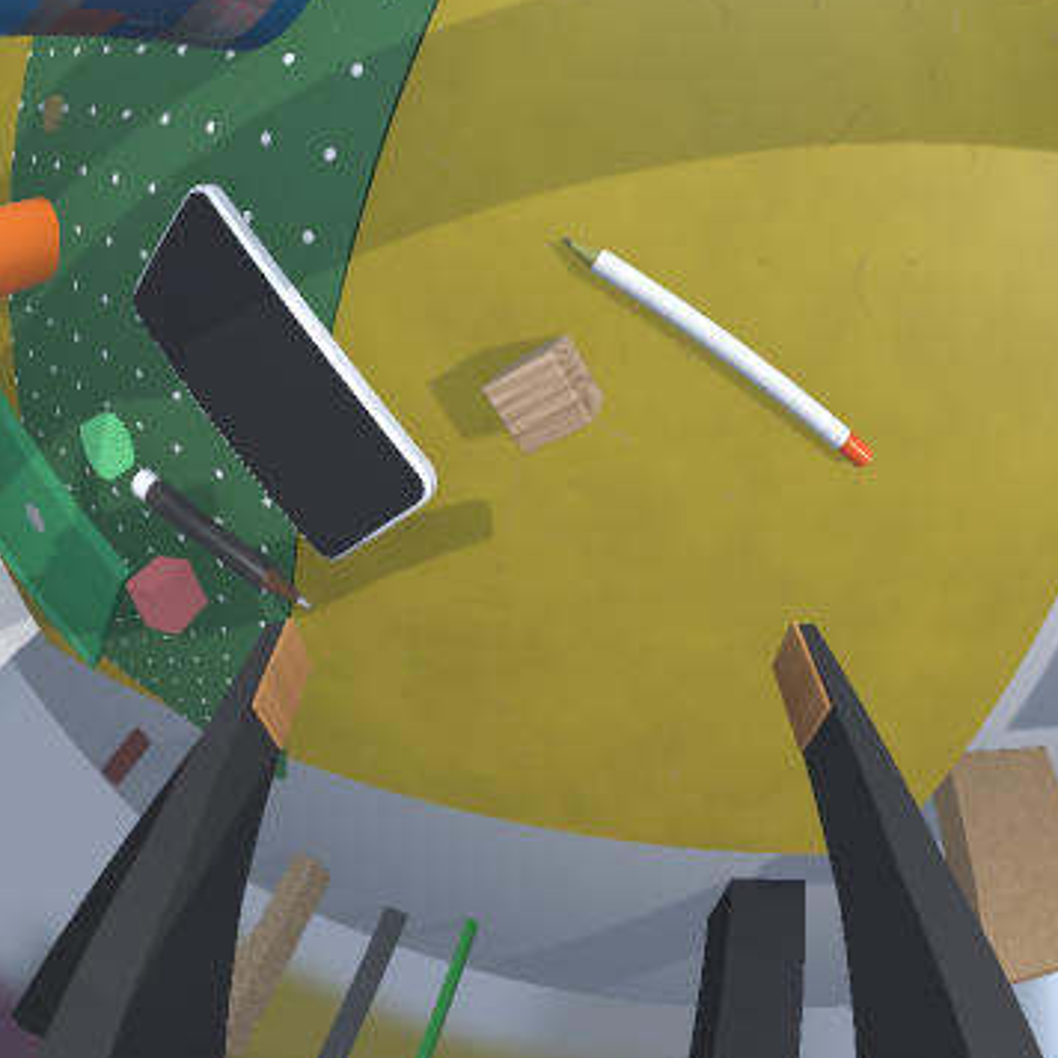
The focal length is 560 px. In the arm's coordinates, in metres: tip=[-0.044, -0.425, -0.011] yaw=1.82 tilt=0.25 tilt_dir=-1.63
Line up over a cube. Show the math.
Cube: at (545, 393)
Spot straight below the gripper: (606, 460)
Gap right in the picture ≈ -0.015 m
Gap up in the picture ≈ 0.029 m
Picture right, in the arm's axes = (cos(yaw), sin(yaw)) = (cos(1.82), sin(1.82)) = (-0.247, 0.969)
Picture up, in the arm's axes = (-sin(yaw), cos(yaw)) = (-0.969, -0.247)
Move = gap right × picture right + gap up × picture up = -0.015 × (-0.247, 0.969) + 0.029 × (-0.969, -0.247) = (-0.024, -0.022) m
New position = tip + move = (-0.044, -0.425) + (-0.024, -0.022) = (-0.068, -0.447) m
Distance to move = √((-0.024)² + (-0.022)²) = 0.033 m
Lined up before the move (within 0.02 m)? 0.033 ≥ 0.02, so no
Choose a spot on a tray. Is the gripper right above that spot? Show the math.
Tray: at (54, 539)
Spot straight below the gripper: (606, 460)
Gap right in the picture ≈ -0.396 m
Gap up in the picture ≈ -0.099 m
Picture right, in the arm's axes = (cos(yaw), sin(yaw)) = (cos(1.82), sin(1.82)) = (-0.247, 0.969)
Picture up, in the arm's axes = (-sin(yaw), cos(yaw)) = (-0.969, -0.247)
Move = gap right × picture right + gap up × picture up = -0.396 × (-0.247, 0.969) + (-0.099) × (-0.969, -0.247) = (0.194, -0.359) m
New position = tip + move = (-0.044, -0.425) + (0.194, -0.359) = (0.150, -0.784) m
Distance to move = √(0.194² + (-0.359)²) = 0.408 m
Lined up (within 0.02 m)? 0.408 ≥ 0.02, so no
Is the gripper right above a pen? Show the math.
Pen: at (723, 349)
Spot straight below the gripper: (606, 460)
Gap right in the picture ≈ 0.031 m
Gap up in the picture ≈ 0.043 m
Picture right, in the arm's axes = (cos(yaw), sin(yaw)) = (cos(1.82), sin(1.82)) = (-0.247, 0.969)
Picture up, in the arm's axes = (-sin(yaw), cos(yaw)) = (-0.969, -0.247)
Move = gap right × picture right + gap up × picture up = 0.031 × (-0.247, 0.969) + 0.043 × (-0.969, -0.247) = (-0.049, 0.019) m
New position = tip + move = (-0.044, -0.425) + (-0.049, 0.019) = (-0.093, -0.406) m
Distance to move = √((-0.049)² + 0.019²) = 0.053 m
Lined up (within 0.02 m)? 0.053 ≥ 0.02, so no
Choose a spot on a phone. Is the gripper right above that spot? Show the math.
Phone: at (277, 381)
Spot straight below the gripper: (606, 460)
Gap right in the picture ≈ -0.116 m
Gap up in the picture ≈ 0.024 m
Picture right, in the arm's axes = (cos(yaw), sin(yaw)) = (cos(1.82), sin(1.82)) = (-0.247, 0.969)
Picture up, in the arm's axes = (-sin(yaw), cos(yaw)) = (-0.969, -0.247)
Move = gap right × picture right + gap up × picture up = -0.116 × (-0.247, 0.969) + 0.024 × (-0.969, -0.247) = (0.005, -0.118) m
New position = tip + move = (-0.044, -0.425) + (0.005, -0.118) = (-0.039, -0.543) m
Distance to move = √(0.005² + (-0.118)²) = 0.118 m
Lined up (within 0.02 m)? 0.118 ≥ 0.02, so no
